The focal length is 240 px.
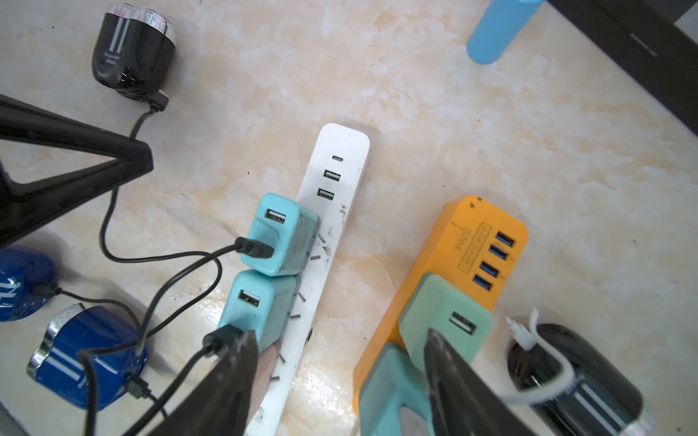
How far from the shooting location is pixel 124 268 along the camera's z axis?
212 mm

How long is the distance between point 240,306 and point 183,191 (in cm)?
13.6

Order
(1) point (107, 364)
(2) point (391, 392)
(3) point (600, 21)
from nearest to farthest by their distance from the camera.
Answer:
(2) point (391, 392)
(1) point (107, 364)
(3) point (600, 21)

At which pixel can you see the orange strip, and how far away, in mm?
[453, 256], 165 mm

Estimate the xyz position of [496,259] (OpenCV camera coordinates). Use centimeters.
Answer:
(10.4, 3.1, 16.3)

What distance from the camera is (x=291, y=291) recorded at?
0.156 m

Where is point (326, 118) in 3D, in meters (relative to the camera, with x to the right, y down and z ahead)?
(-0.012, -0.074, 0.215)

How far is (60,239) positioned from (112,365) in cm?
12.6

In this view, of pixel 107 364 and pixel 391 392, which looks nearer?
pixel 391 392

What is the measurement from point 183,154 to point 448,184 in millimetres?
233

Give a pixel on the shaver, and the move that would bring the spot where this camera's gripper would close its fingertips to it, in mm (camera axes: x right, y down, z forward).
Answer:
(132, 53), offset (-170, -169, 103)

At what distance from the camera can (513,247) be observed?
0.164 m

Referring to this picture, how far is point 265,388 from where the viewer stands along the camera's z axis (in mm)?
159

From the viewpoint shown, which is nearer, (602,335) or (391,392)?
(391,392)

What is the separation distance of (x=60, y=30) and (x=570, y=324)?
20.55 inches

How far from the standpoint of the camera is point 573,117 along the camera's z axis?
7.93 inches

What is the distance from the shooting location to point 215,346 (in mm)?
114

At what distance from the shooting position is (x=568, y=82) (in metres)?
0.205

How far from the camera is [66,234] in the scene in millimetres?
220
